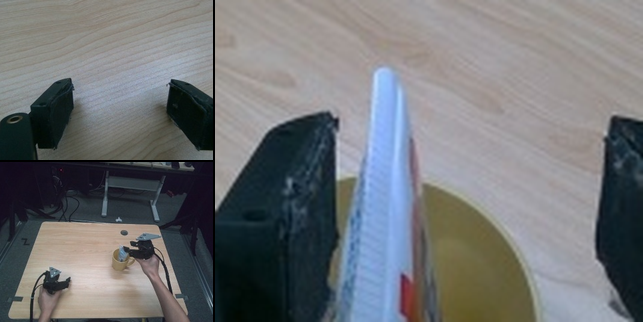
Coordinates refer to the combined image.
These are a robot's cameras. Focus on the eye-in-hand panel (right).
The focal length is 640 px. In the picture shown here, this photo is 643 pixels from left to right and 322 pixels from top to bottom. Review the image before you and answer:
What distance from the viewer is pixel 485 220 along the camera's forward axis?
180 mm

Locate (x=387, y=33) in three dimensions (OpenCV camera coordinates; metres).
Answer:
(-0.024, -0.074, 0.370)

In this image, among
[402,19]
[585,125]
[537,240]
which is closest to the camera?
[537,240]

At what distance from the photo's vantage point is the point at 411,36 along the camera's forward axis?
36.8 cm

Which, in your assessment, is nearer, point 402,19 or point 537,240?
point 537,240

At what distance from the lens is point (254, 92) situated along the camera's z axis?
0.340 meters

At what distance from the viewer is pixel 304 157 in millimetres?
89

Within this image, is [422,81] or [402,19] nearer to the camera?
[422,81]

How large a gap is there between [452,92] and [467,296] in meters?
0.161

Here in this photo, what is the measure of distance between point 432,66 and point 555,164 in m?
0.089

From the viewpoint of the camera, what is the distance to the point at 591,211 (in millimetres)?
301

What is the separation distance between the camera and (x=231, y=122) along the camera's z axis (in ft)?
1.074

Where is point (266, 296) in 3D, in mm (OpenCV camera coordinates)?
(-19, 16, 75)

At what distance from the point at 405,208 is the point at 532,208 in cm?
21.1

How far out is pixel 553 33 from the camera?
37.3 cm

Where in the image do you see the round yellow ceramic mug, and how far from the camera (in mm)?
(499, 302), 186 mm

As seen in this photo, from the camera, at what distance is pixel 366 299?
0.281ft

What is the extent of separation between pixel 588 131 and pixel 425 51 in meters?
0.101
